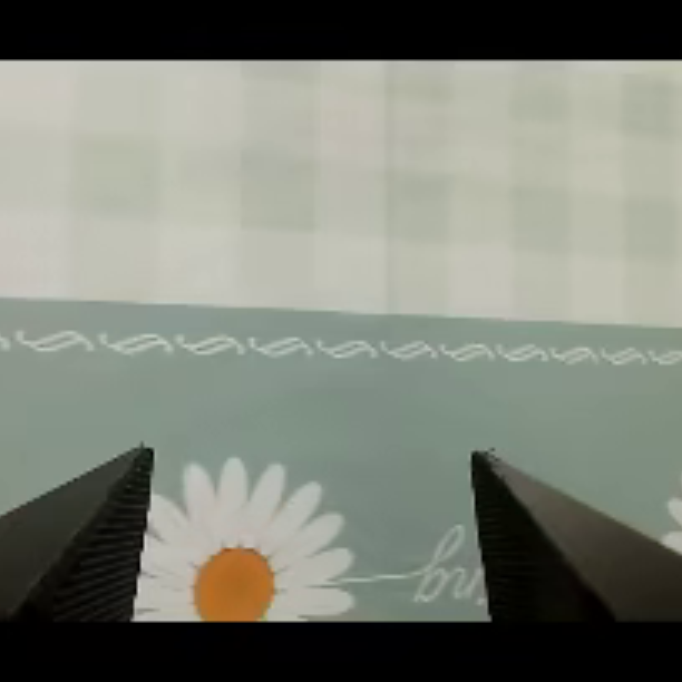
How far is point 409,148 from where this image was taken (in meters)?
0.422

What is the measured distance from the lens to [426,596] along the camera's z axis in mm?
397

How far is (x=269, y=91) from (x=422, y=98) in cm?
8.5

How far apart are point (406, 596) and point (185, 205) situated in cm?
21.6

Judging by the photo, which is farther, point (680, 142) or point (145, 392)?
point (680, 142)

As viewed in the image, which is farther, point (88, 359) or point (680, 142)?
point (680, 142)

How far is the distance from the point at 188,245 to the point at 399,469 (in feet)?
0.491

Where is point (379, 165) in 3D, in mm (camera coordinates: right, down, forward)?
(20, -90, 415)

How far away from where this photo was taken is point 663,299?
18.68 inches

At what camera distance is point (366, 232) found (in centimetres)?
40.8

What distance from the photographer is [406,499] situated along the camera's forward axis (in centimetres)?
39.8

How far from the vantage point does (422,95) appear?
42.9 cm

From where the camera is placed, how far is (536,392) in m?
0.434

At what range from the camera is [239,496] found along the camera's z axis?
1.203ft

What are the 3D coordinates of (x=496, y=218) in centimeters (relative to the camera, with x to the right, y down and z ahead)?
(8.4, -6.6, 43.8)

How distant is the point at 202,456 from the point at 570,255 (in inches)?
9.21

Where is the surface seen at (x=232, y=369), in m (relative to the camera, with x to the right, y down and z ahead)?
(-0.051, 0.013, 0.373)

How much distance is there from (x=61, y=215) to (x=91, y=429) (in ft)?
0.313

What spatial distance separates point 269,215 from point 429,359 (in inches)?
4.29

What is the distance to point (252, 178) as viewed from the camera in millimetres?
388
